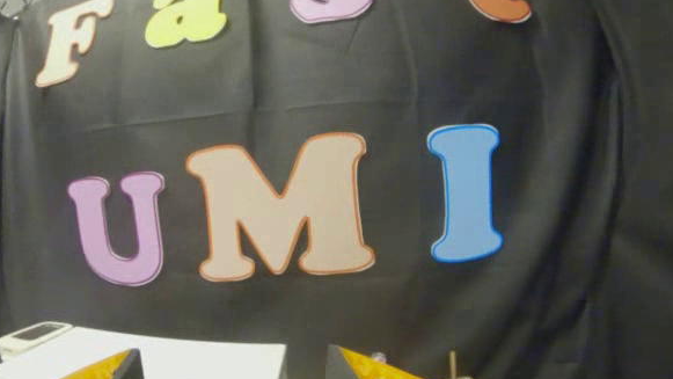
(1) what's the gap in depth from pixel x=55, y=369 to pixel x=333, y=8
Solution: 35.7 cm.
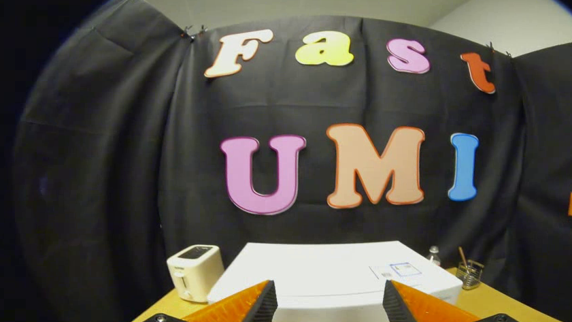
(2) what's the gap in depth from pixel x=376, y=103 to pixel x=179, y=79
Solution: 17.8 cm.
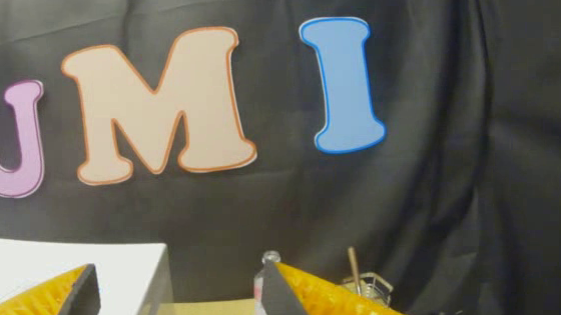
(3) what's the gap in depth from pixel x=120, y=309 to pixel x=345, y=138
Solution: 38.0 cm.
